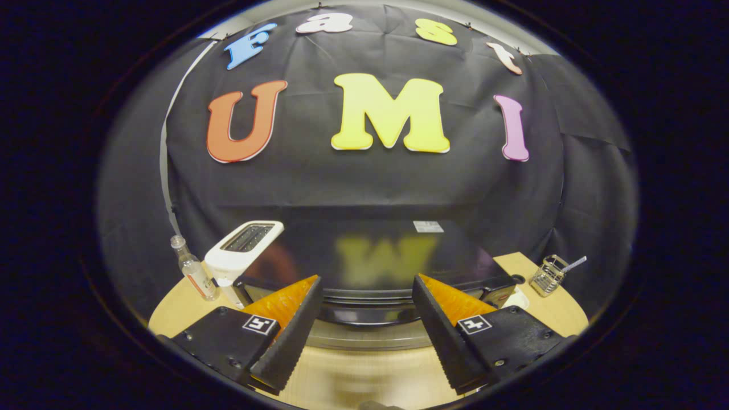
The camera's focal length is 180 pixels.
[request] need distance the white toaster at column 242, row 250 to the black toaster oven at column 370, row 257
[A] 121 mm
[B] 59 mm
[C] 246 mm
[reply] C
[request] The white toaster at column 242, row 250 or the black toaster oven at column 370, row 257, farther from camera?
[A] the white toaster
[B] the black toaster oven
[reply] A
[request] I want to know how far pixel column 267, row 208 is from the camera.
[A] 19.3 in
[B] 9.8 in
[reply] A
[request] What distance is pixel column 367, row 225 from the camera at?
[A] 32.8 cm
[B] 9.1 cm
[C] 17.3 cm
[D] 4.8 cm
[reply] A
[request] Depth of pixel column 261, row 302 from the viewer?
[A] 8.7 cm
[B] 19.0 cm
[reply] A
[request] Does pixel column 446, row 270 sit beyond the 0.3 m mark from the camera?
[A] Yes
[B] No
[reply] B
